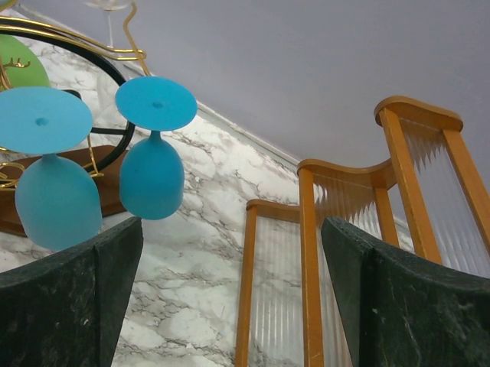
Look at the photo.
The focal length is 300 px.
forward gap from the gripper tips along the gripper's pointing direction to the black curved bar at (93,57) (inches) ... 9
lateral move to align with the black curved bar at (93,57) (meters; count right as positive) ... -0.15
